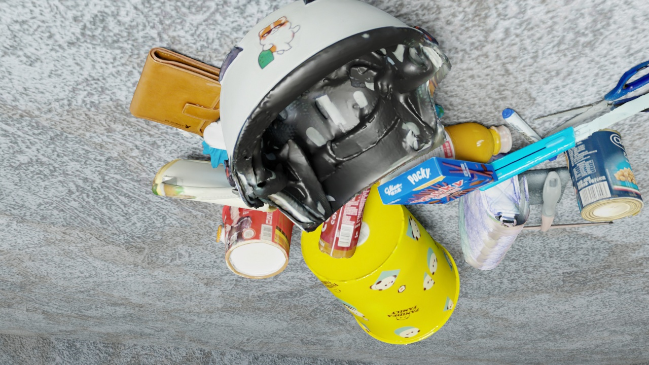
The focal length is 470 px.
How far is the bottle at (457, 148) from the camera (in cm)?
62.8
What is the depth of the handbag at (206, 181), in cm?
64.7
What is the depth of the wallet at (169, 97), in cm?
58.7
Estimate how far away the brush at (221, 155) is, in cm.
62.2
